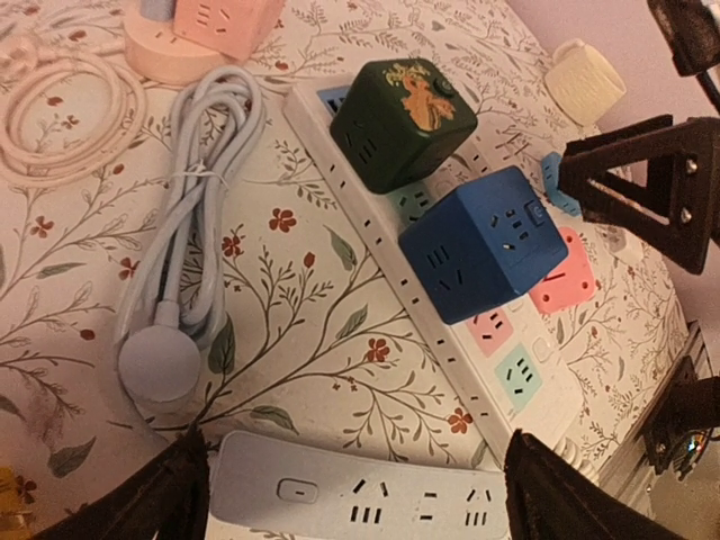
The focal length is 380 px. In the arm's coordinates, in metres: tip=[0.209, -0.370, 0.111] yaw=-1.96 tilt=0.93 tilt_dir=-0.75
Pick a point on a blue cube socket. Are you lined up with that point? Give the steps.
Blue cube socket: pixel (486, 244)
Going straight down, the gripper lands at: (286, 442)
Gap right in the picture ≈ 0.069 m
Gap up in the picture ≈ 0.084 m
Picture right, in the arm's axes = (cos(yaw), sin(yaw)) = (cos(-1.96), sin(-1.96)) = (-0.379, -0.925)
Picture up, in the arm's axes = (-sin(yaw), cos(yaw)) = (0.925, -0.379)
Move = gap right × picture right + gap up × picture up = 0.069 × (-0.379, -0.925) + 0.084 × (0.925, -0.379) = (0.052, -0.096) m
New position = tip + move = (0.209, -0.370) + (0.052, -0.096) = (0.261, -0.466) m
Length of the move = √(0.052² + (-0.096)²) = 0.109 m
Lined up (within 0.02 m)? 0.109 ≥ 0.02, so no
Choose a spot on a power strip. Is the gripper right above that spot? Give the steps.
Power strip: pixel (273, 484)
Going straight down, the gripper lands at: (286, 442)
Gap right in the picture ≈ -0.006 m
Gap up in the picture ≈ -0.020 m
Picture right, in the arm's axes = (cos(yaw), sin(yaw)) = (cos(-1.96), sin(-1.96)) = (-0.379, -0.925)
Picture up, in the arm's axes = (-sin(yaw), cos(yaw)) = (0.925, -0.379)
Move = gap right × picture right + gap up × picture up = -0.006 × (-0.379, -0.925) + (-0.020) × (0.925, -0.379) = (-0.016, 0.013) m
New position = tip + move = (0.209, -0.370) + (-0.016, 0.013) = (0.193, -0.357) m
Length of the move = √((-0.016)² + 0.013²) = 0.021 m
Lined up (within 0.02 m)? 0.021 ≥ 0.02, so no
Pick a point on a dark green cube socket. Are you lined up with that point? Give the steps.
Dark green cube socket: pixel (401, 120)
Going straight down, the gripper lands at: (286, 442)
Gap right in the picture ≈ 0.031 m
Gap up in the picture ≈ 0.143 m
Picture right, in the arm's axes = (cos(yaw), sin(yaw)) = (cos(-1.96), sin(-1.96)) = (-0.379, -0.925)
Picture up, in the arm's axes = (-sin(yaw), cos(yaw)) = (0.925, -0.379)
Move = gap right × picture right + gap up × picture up = 0.031 × (-0.379, -0.925) + 0.143 × (0.925, -0.379) = (0.121, -0.083) m
New position = tip + move = (0.209, -0.370) + (0.121, -0.083) = (0.330, -0.453) m
Length of the move = √(0.121² + (-0.083)²) = 0.147 m
Lined up (within 0.02 m)? 0.147 ≥ 0.02, so no
